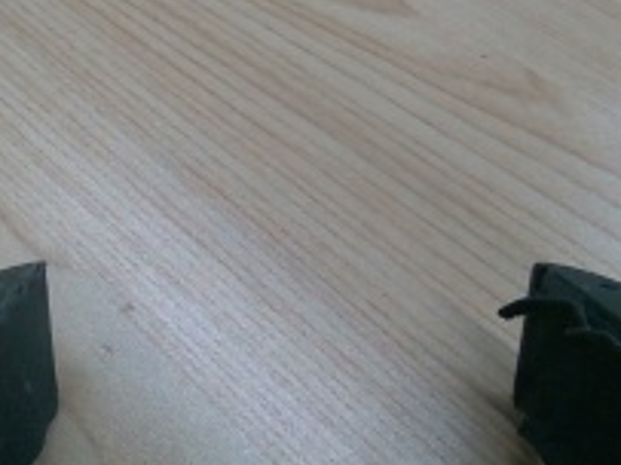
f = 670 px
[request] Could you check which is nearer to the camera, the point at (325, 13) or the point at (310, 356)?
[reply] point at (310, 356)
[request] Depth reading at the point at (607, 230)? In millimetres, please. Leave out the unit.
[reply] 127
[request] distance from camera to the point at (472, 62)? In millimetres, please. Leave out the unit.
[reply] 147
